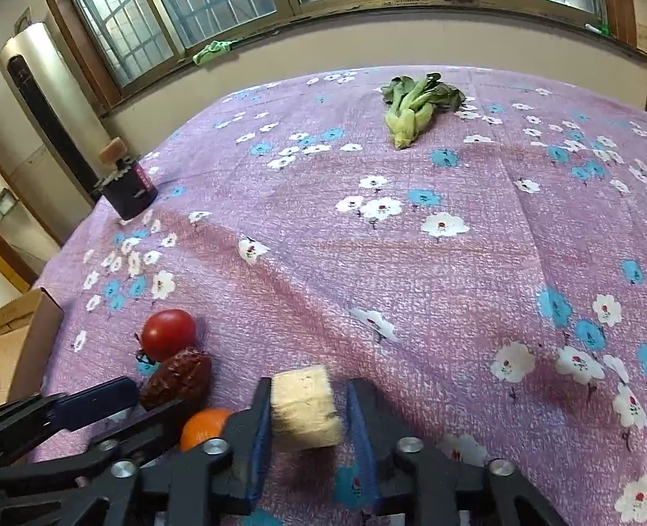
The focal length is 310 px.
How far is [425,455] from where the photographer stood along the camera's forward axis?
6.8cm

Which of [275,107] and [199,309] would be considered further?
[275,107]

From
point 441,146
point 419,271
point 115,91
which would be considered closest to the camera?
point 419,271

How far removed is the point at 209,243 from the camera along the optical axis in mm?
214

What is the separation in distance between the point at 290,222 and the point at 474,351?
0.144 meters

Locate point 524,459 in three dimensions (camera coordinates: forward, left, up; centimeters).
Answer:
(8.1, -7.7, -6.9)

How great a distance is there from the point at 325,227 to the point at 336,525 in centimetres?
16.7

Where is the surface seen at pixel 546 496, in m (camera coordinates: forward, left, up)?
(0.065, -0.082, -0.078)

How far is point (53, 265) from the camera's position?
30.3 centimetres

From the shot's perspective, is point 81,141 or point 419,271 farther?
point 81,141

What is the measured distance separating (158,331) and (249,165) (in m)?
0.206

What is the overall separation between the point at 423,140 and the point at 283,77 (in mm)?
1149

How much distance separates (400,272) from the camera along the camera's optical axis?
0.161 metres

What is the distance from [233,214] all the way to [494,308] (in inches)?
7.81

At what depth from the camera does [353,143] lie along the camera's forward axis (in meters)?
0.277

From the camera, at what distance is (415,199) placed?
0.198 m

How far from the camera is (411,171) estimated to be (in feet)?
0.731

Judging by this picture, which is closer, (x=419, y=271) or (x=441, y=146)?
(x=419, y=271)

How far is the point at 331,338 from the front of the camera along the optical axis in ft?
0.444

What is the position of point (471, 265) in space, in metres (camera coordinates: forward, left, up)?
(0.150, -0.077, 0.001)

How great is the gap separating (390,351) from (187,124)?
0.581m

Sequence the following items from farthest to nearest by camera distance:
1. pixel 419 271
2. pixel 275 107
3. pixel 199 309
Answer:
pixel 275 107 → pixel 199 309 → pixel 419 271

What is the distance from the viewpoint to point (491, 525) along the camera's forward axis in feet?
0.146
